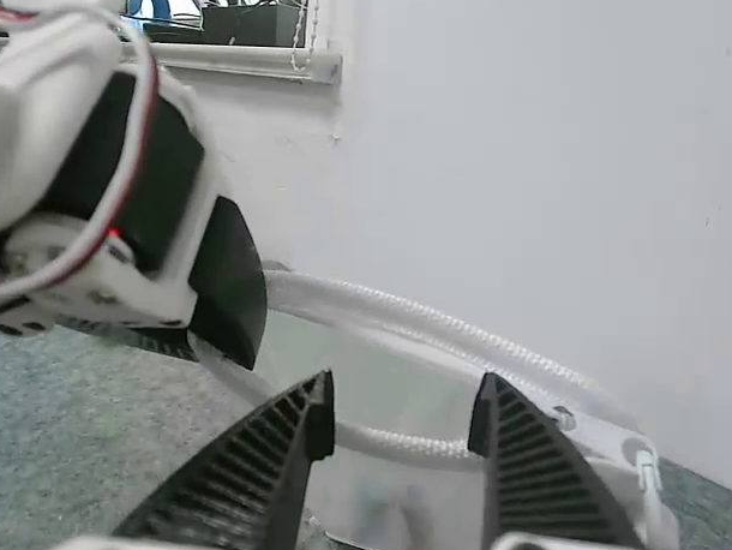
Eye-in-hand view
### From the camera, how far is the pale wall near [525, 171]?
17.8 inches

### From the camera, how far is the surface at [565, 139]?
16.7 inches

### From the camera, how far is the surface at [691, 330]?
14.8 inches

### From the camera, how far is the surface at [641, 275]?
15.6 inches

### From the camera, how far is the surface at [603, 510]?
3.2 inches

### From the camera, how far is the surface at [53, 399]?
16.2 inches

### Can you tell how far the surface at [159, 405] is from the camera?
16.4 inches

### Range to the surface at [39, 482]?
13.4 inches

